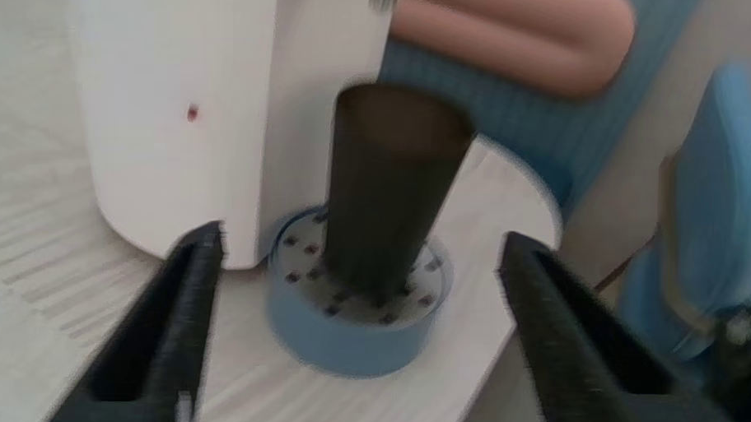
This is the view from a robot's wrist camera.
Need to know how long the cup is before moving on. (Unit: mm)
123

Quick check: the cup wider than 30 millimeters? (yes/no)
yes

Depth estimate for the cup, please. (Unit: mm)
278

